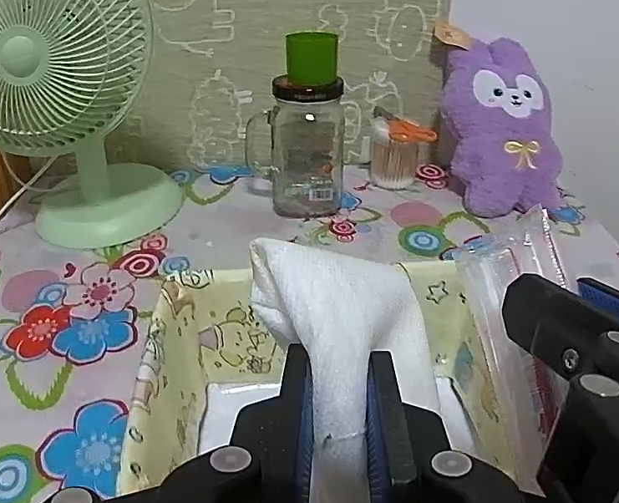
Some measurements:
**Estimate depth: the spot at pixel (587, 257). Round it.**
19 in

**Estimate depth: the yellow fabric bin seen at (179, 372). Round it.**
11 in

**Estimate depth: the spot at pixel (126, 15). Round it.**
14 in

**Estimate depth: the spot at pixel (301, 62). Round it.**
19 in

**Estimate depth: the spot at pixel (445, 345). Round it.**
13 in

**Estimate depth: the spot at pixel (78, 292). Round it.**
17 in

